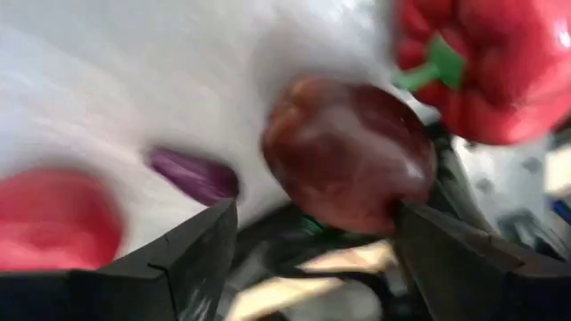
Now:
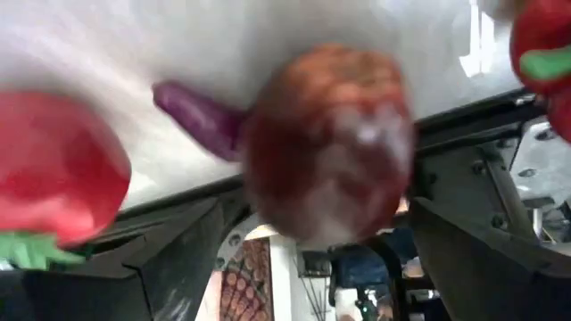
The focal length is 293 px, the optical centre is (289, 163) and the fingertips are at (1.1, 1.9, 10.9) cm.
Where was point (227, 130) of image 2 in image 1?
[212, 180]
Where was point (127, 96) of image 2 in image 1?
[126, 165]
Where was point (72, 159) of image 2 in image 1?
[77, 217]
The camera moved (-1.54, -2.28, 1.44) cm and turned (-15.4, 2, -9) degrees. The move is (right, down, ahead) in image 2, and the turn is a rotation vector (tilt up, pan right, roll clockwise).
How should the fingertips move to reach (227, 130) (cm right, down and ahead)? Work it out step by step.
Same point in image 1: (212, 180)
Lens distortion: small
Without the rotation = (212, 180) rotated by (15.4, -2, 9) degrees = (203, 87)
Disparity in y = 87 - 130 = -43 px
Pixels from centre = 87 - 163 = -76 px
Depth = (focal length × move down - pixels from centre × move ahead) / disparity = (293 × (-2.28) - (-76) × 1.44) / (-43) = (-668.04 - (-109.44)) / (-43) = -558.6 / (-43) = 13.0 cm
Right of the camera = (x - centre x) × depth / focal length = (227 - 289) × 13.0 / 293 = -2.8 cm
Down from the camera = (y - centre y) × depth / focal length = (130 - 163) × 13.0 / 293 = -1.5 cm
Offset = (right, down, depth) - fingertips = (-2.8, -1.5, 13.0) - (1.1, 1.9, 10.9) = (-3.9, -3.4, 2.1) cm
Would the fingertips close on that exact spot? no
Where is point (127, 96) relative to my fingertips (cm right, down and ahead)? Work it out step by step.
Same point in image 1: (126, 165)
Lens distortion: small
Without the rotation = (126, 165) rotated by (15.4, -2, 9) degrees = (112, 55)
Disparity in y = 55 - 96 = -41 px
Pixels from centre = 55 - 163 = -108 px
Depth = (focal length × move down - pixels from centre × move ahead) / disparity = (293 × (-2.28) - (-108) × 1.44) / (-41) = (-668.04 - (-155.52)) / (-41) = -512.52 / (-41) = 12.5 cm
Right of the camera = (x - centre x) × depth / focal length = (127 - 289) × 12.5 / 293 = -6.9 cm
Down from the camera = (y - centre y) × depth / focal length = (96 - 163) × 12.5 / 293 = -2.9 cm
Offset = (right, down, depth) - fingertips = (-6.9, -2.9, 12.5) - (1.1, 1.9, 10.9) = (-8.0, -4.8, 1.6) cm
Would the fingertips close on that exact spot? no
